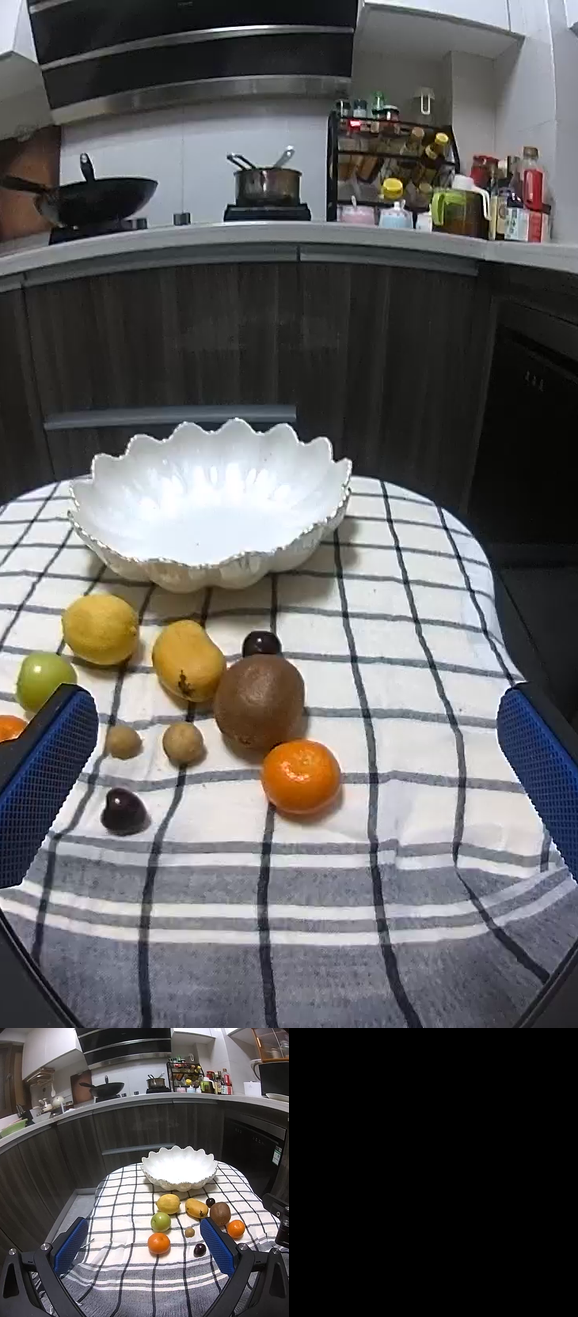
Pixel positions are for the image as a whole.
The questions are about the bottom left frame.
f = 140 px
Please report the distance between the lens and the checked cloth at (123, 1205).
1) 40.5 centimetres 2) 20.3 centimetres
1
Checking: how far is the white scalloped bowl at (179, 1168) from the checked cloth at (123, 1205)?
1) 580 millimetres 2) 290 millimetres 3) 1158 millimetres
2
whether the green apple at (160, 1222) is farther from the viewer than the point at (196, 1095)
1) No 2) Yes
1
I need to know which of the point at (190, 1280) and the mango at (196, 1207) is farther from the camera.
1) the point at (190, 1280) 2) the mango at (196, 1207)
2
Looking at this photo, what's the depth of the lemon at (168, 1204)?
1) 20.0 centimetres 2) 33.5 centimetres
2
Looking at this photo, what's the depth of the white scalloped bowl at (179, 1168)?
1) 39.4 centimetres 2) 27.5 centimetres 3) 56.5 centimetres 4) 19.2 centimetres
3
